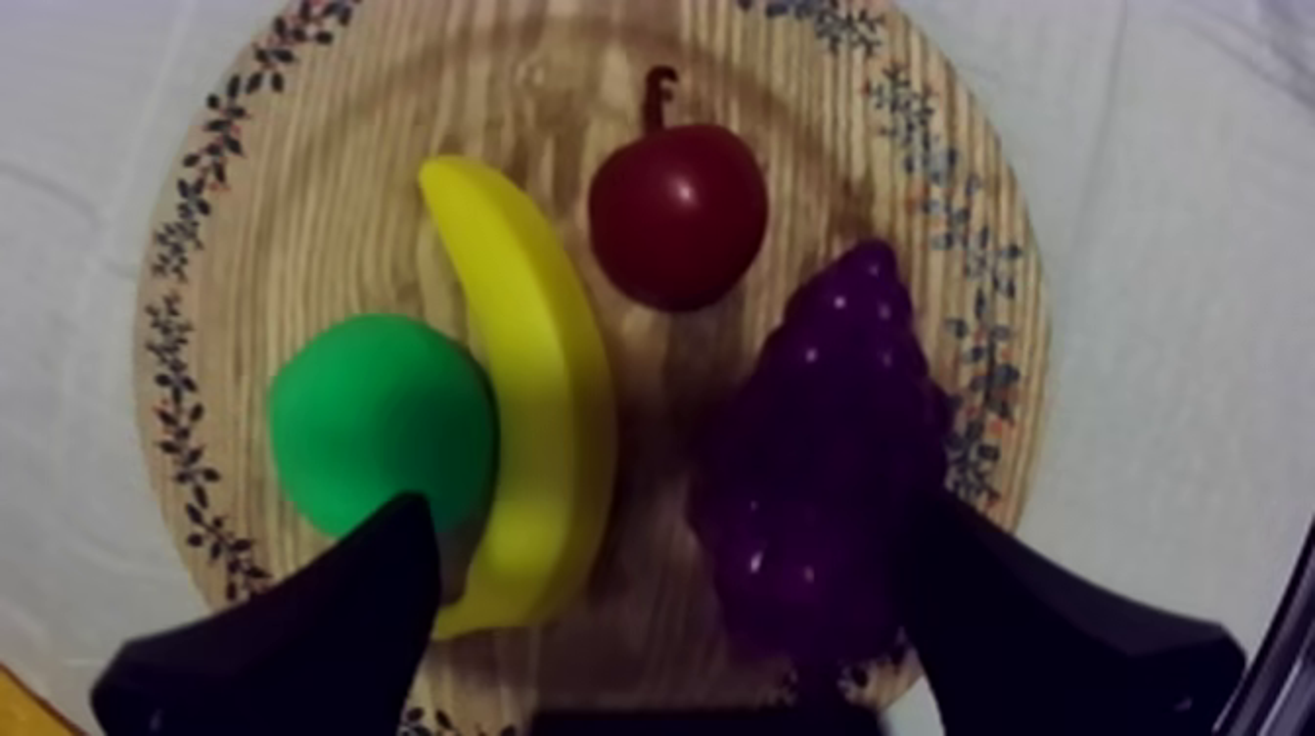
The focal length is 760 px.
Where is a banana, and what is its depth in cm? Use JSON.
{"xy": [527, 302], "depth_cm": 20.5}
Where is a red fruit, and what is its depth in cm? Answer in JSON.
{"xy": [678, 190], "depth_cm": 19.4}
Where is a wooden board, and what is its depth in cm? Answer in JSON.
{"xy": [372, 85], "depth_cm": 24.3}
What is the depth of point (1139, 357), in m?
0.227
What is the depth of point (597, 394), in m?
0.213
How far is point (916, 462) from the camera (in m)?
0.187
